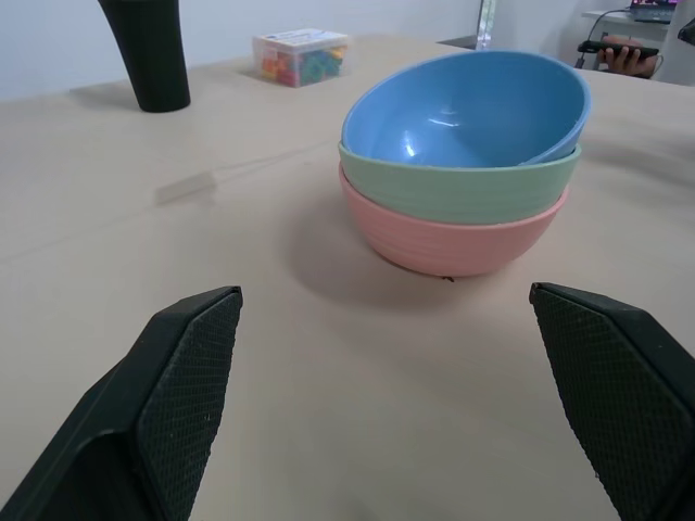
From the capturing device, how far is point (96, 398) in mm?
60

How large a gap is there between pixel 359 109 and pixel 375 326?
133mm

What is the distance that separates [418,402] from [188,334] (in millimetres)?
141

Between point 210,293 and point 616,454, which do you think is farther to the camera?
point 210,293

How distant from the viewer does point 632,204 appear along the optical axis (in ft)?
1.093

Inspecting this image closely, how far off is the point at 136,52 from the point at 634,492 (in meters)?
0.560

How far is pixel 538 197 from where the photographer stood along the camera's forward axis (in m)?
0.196

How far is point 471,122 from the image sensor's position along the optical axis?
11.50 inches

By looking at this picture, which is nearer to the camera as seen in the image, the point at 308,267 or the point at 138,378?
the point at 138,378

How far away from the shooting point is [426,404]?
0.188 m

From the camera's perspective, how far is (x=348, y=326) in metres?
0.229

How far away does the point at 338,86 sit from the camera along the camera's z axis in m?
0.601

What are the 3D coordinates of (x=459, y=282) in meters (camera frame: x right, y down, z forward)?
(0.067, 0.012, 0.256)

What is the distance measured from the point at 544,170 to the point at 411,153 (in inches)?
4.75

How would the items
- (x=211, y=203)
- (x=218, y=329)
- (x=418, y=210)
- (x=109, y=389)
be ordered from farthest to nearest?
(x=211, y=203), (x=418, y=210), (x=218, y=329), (x=109, y=389)

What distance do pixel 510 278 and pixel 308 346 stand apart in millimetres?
129

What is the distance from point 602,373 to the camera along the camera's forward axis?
74 millimetres

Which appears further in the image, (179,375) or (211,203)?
(211,203)

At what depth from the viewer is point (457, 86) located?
288 millimetres

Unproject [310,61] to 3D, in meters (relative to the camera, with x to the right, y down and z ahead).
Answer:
(-0.052, -0.280, 0.590)

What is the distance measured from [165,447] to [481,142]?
0.911ft

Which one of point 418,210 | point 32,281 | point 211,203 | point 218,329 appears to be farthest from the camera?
point 211,203

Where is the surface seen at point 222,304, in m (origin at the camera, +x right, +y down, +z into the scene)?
(-0.026, 0.009, 0.090)
